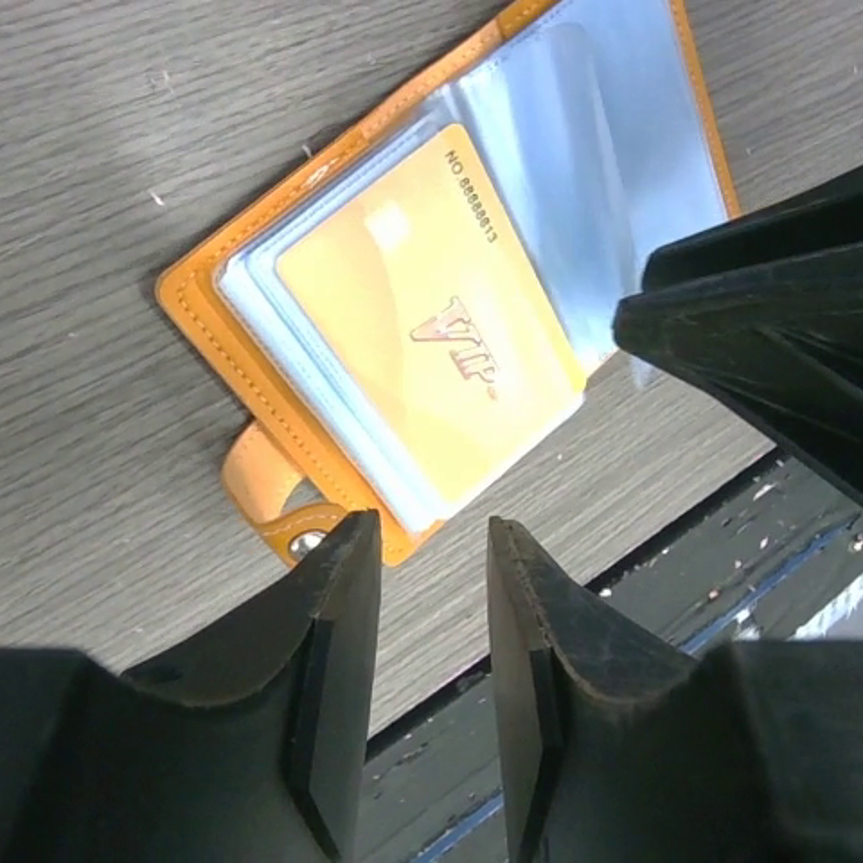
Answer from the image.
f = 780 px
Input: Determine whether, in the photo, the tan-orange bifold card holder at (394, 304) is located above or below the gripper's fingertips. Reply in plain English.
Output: In the photo, the tan-orange bifold card holder at (394, 304) is above the gripper's fingertips.
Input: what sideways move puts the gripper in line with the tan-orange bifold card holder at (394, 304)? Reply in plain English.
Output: I'd say 0.008 m to the left.
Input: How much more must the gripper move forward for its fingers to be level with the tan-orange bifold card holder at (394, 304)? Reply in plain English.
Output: 0.060 m ahead.
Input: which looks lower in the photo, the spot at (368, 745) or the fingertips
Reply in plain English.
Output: In the photo, the spot at (368, 745) appears lower than the fingertips.
